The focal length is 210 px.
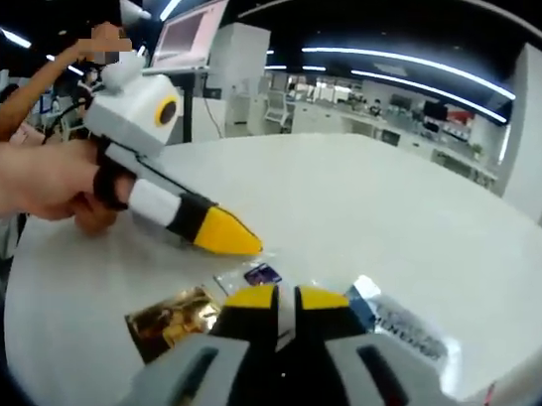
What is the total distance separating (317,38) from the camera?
3.64 metres

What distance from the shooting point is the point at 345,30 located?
288.6cm

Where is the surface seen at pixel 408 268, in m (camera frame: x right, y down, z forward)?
(0.135, 0.067, 0.167)

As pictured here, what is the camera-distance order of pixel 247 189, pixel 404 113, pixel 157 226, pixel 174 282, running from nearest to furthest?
1. pixel 174 282
2. pixel 157 226
3. pixel 247 189
4. pixel 404 113

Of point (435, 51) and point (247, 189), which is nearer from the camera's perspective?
point (247, 189)

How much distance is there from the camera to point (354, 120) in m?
2.47

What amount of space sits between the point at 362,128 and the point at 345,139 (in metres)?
2.28

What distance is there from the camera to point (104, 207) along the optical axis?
123 millimetres

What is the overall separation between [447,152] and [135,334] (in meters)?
2.53

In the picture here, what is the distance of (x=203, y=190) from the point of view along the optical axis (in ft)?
0.87

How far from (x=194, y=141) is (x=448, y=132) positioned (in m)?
5.20

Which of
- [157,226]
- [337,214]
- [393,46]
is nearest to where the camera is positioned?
[157,226]

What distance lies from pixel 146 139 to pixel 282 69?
5934 mm

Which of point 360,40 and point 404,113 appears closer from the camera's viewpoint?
point 360,40

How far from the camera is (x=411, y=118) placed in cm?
371.8

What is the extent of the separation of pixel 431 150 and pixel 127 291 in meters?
2.35

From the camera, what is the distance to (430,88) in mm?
3305

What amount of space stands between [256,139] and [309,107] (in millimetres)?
2455

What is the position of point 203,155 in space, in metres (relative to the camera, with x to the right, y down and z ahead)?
(-0.133, -0.092, 0.384)

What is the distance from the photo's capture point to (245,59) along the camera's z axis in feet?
12.14

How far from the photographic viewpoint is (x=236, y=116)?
4.18m

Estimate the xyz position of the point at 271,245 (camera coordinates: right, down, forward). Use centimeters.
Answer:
(0.0, 3.9, 18.8)

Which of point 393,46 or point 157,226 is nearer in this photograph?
point 157,226
